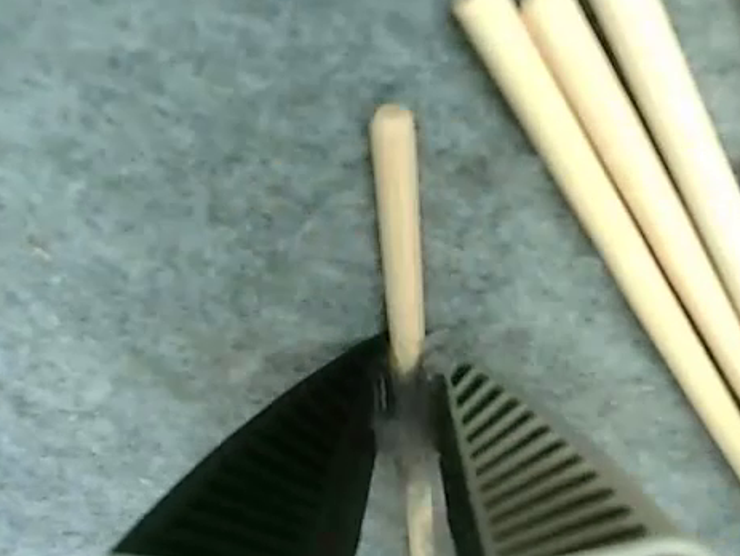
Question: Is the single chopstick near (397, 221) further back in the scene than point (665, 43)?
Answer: yes

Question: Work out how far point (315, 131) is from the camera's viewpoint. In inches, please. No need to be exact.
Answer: 3

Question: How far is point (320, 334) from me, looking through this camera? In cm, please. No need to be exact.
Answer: 11

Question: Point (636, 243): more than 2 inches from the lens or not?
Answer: yes

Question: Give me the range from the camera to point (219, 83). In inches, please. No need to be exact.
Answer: 3

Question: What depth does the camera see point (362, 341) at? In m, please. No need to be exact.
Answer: 0.11

